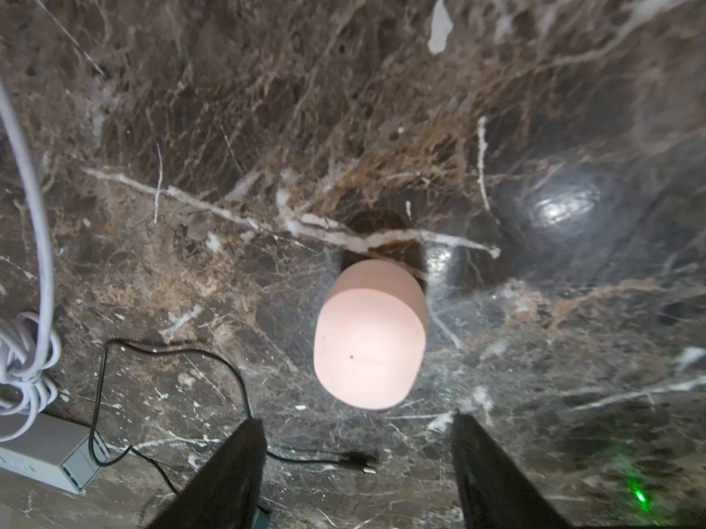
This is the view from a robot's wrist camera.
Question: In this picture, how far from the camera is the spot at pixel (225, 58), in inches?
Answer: 4 in

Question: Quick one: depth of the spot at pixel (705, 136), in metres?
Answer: 0.08 m

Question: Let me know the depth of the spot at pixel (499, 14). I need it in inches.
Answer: 3 in

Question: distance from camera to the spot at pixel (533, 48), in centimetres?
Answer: 8 cm

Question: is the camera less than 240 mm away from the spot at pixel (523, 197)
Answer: yes

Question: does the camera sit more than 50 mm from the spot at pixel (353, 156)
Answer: yes

